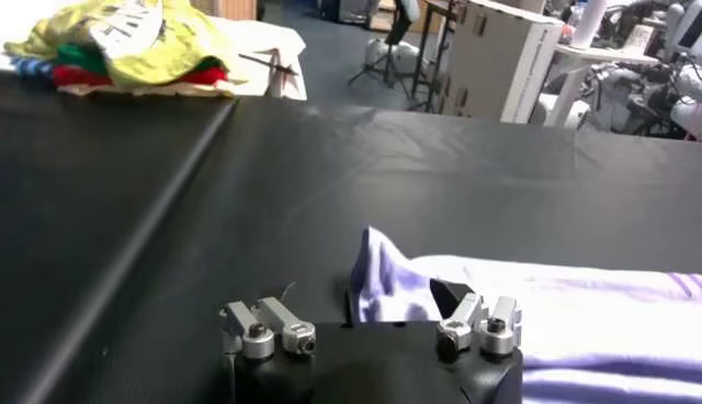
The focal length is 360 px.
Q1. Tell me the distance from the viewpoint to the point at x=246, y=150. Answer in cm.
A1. About 41.4 centimetres

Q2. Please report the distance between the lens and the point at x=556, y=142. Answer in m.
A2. About 0.541 metres

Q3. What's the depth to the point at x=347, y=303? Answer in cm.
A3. About 25.4 centimetres

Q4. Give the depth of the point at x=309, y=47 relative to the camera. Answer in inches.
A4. About 164.7 inches

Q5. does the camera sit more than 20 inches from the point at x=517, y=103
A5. Yes

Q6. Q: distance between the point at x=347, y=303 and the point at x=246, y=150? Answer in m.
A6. About 0.237 metres

